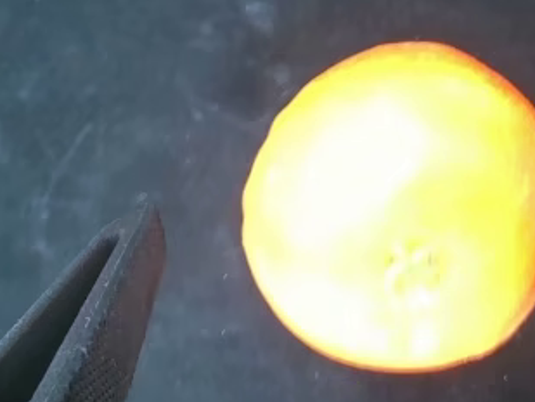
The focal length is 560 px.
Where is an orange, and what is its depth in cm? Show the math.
Position in the image: (404, 234)
Edge pixels: (314, 346), (496, 74)
Apparent span = sqrt((496 - 314)**2 + (346 - 74)**2) = 327 px
Physical span ~ 6.8 cm
Distance from the camera = focal length * physical span / apparent span = 560 * 6.8 / 327 = 11.6 cm
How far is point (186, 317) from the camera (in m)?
0.18
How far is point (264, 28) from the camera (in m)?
0.14
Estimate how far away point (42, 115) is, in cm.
15.1
